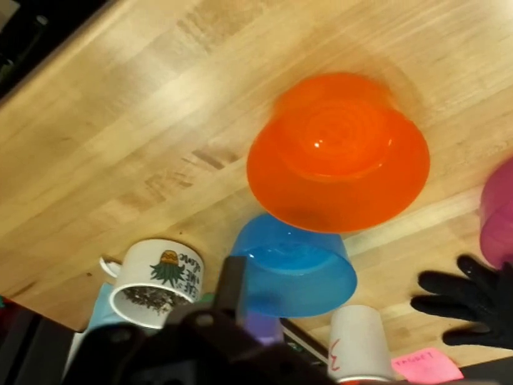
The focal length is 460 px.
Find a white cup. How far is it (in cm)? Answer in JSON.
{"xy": [358, 344], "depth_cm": 47.8}
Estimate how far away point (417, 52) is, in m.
0.286
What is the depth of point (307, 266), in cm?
45.7
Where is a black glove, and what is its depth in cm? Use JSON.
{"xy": [456, 301], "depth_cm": 48.7}
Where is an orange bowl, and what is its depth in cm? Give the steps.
Pixel: (338, 156)
Edges: (283, 93), (383, 223)
Size in the image = √((383 - 283)² + (223 - 93)²) = 164 px
Real size ≈ 11.6 cm
Depth = focal length · real size / size in the image = 460 · 11.6 / 164 = 32.5 cm
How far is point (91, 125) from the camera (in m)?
0.335
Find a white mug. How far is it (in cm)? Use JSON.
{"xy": [161, 278], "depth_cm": 40.5}
